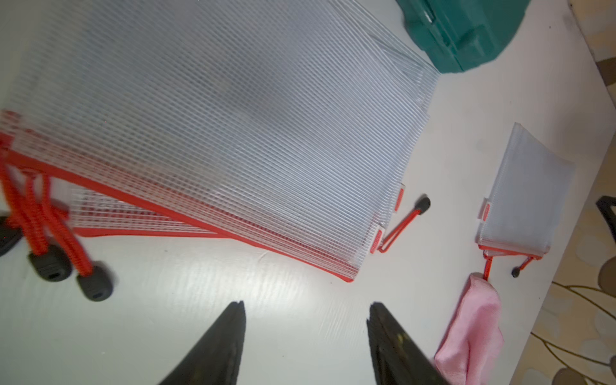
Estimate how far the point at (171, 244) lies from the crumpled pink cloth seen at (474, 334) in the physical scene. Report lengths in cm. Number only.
47.3
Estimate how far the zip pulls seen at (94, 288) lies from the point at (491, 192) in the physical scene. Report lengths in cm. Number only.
44.3
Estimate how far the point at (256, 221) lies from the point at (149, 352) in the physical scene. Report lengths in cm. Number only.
12.1
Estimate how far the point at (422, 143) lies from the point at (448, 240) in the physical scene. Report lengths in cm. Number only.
14.3
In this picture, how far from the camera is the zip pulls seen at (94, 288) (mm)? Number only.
135
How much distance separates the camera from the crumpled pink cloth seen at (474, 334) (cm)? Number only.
36.2
